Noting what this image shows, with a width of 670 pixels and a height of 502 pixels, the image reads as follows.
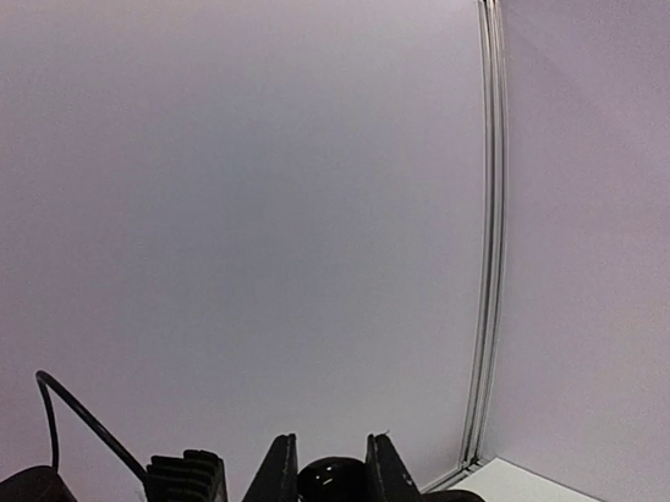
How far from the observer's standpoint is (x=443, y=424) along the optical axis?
2.396 feet

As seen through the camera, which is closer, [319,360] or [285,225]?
[285,225]

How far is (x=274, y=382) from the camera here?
51.5cm

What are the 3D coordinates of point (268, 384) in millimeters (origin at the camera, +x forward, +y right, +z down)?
(511, -84, 170)

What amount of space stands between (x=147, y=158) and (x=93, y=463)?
352mm

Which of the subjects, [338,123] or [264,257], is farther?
[338,123]

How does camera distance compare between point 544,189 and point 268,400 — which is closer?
point 268,400

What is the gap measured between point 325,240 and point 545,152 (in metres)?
0.423

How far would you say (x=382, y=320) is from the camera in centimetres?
60.9

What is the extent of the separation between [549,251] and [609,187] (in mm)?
154

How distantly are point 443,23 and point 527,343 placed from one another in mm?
588

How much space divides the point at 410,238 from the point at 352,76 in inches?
9.98

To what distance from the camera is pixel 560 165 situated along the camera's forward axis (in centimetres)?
62.6

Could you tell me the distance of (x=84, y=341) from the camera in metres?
0.377

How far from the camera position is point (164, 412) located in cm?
43.4

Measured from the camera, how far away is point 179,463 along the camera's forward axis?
0.123 meters

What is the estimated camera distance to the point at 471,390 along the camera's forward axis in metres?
0.768

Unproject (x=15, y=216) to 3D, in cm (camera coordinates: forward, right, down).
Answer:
(32.5, -31.3, -3.1)

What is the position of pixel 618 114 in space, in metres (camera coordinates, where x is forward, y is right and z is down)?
(0.528, 0.447, -0.211)

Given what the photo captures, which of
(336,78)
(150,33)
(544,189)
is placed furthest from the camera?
(544,189)

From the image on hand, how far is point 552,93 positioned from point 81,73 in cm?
69.8

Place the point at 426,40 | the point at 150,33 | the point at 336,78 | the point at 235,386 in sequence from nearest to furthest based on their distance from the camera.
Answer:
1. the point at 150,33
2. the point at 235,386
3. the point at 336,78
4. the point at 426,40

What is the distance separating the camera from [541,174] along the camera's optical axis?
0.658 metres
